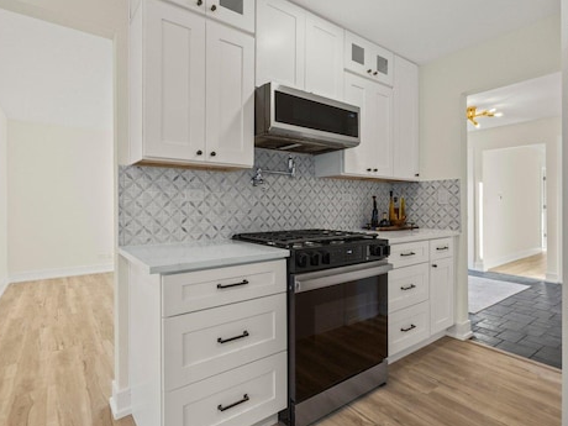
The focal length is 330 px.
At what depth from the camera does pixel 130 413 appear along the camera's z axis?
1.93m

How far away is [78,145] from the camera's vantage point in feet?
18.7

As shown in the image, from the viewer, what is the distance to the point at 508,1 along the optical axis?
2.27m

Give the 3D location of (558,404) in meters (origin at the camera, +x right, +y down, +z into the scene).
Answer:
(1.62, 1.13, 2.01)

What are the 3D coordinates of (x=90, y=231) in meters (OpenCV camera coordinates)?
(-3.47, 0.32, 5.90)

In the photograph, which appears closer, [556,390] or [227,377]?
[227,377]

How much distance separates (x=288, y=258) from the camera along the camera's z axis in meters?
1.75

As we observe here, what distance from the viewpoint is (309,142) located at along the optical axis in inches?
87.9

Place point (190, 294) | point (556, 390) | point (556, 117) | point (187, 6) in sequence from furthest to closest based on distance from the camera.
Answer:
point (556, 117)
point (556, 390)
point (187, 6)
point (190, 294)

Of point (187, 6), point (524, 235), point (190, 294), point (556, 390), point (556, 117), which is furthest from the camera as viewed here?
point (524, 235)

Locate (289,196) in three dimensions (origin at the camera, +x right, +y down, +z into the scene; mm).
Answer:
(41, -131, 2631)

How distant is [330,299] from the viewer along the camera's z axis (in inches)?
74.2

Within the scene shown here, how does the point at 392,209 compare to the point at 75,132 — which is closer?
the point at 392,209

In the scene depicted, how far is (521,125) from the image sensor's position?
5.44m

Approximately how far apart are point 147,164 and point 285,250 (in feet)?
3.16

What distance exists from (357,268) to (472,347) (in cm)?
158

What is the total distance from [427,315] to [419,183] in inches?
51.2

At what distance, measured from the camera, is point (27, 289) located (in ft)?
15.4

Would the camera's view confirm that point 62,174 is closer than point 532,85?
No

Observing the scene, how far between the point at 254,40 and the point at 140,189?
1154 millimetres

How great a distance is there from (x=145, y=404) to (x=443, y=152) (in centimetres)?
301

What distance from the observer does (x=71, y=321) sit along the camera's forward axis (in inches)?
132

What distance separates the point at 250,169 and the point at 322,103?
2.27 ft
